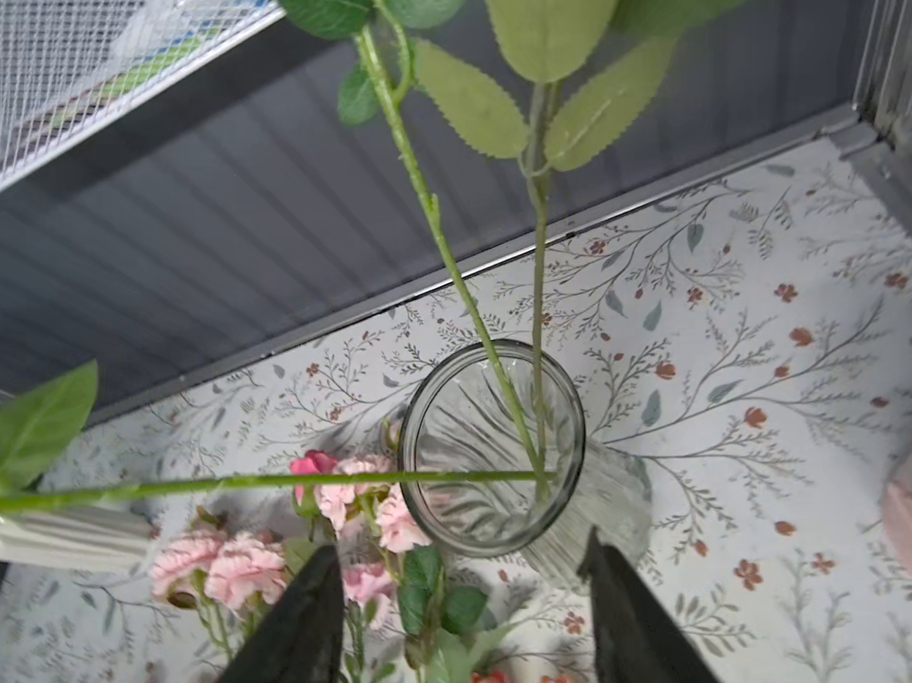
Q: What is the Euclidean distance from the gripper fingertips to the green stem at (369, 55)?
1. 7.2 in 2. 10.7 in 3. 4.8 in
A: 1
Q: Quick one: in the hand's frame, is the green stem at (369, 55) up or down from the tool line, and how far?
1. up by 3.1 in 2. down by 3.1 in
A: 1
